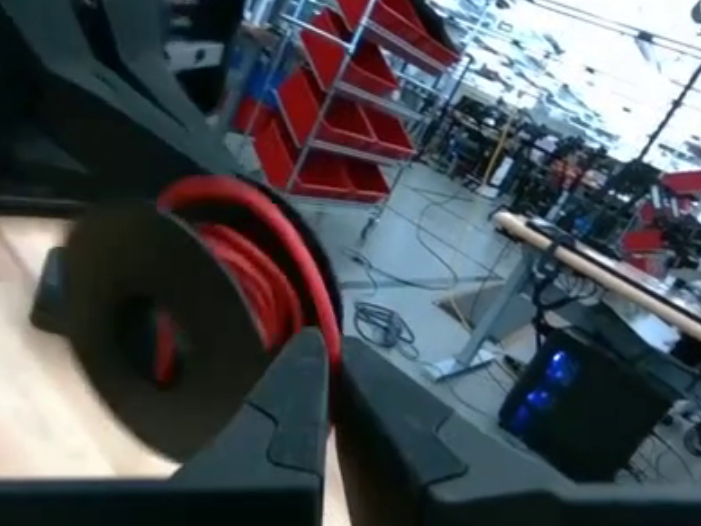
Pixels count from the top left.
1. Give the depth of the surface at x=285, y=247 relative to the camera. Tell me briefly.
It's roughly 0.14 meters from the lens.
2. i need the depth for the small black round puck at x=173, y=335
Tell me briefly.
Roughly 0.13 meters from the viewpoint.
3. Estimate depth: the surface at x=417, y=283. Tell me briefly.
Estimated at 3.72 meters.
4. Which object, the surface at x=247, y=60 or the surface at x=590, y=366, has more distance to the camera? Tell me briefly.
I think the surface at x=247, y=60.
